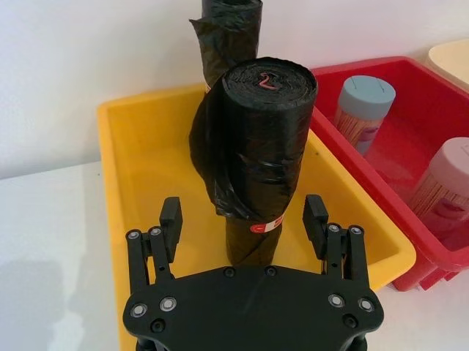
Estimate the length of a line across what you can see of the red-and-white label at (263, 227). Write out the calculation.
Physical size ≈ 2.0 cm
Edges: (252, 231), (282, 221)
Size in pixels = √((282 - 252)² + (231 - 221)²) = 32 px
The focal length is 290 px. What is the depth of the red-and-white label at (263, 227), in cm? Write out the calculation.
Depth = focal length · physical size / size in pixels = 290 · 2.0 / 32 = 18.1 cm
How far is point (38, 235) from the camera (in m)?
0.256
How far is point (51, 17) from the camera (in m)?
0.224
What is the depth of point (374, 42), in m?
0.351
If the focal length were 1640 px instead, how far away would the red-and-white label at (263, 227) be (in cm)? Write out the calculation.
Depth = focal length · physical size / size in pixels = 1640 · 2.0 / 32 = 102.5 cm
